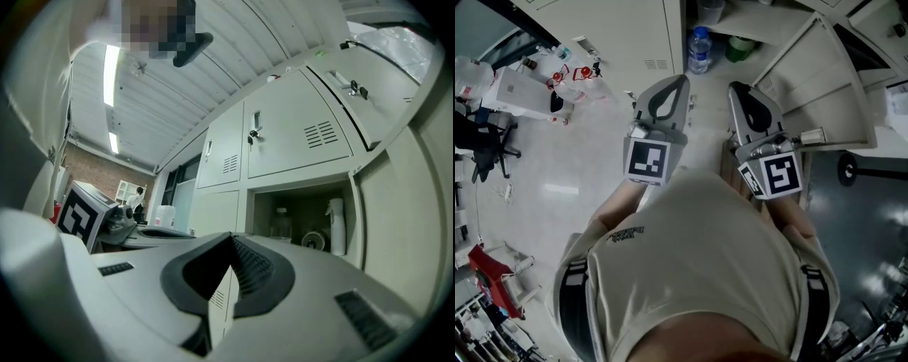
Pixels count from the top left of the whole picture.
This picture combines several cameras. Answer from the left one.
Query: how far away is point 239,216 from the camera in this shot
Use m.
Result: 0.30 meters
Query: Is point 194,143 farther from the camera than the round roll near 313,242, or is it the other way around?
Result: Point 194,143
Query: Point 148,190 further away than point 167,163? Yes or no?
Result: Yes
Query: How far away does point 280,151 sit from the point where this was shot in m?
Result: 0.27 meters
Query: Which is at less depth: point 195,185 or point 183,175?
Result: Point 195,185
